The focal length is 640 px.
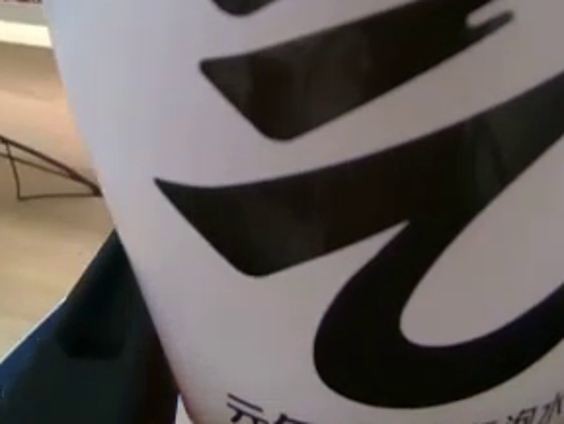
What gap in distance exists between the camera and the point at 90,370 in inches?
3.01

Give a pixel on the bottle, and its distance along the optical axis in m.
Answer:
[414,71], 0.050 m

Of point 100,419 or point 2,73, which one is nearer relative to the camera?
point 100,419

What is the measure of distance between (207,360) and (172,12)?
41mm

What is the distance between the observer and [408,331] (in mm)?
64

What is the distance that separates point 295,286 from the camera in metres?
0.063

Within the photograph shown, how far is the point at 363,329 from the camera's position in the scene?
0.064 m

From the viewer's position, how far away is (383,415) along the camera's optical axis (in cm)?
7.1

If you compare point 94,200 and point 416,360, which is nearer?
point 416,360

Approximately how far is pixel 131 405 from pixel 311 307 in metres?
0.025

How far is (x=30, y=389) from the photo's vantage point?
7.4 cm

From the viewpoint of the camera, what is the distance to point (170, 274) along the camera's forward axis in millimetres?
70

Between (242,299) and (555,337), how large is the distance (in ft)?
0.111

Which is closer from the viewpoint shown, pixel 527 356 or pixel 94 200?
pixel 527 356

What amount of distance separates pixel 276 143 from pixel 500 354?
0.111 feet

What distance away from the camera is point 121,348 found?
8.1cm

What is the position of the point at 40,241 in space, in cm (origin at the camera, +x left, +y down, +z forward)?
(21.2, 2.5, 56.7)

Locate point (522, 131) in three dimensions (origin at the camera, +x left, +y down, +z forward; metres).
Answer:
(-0.020, -0.007, 0.053)
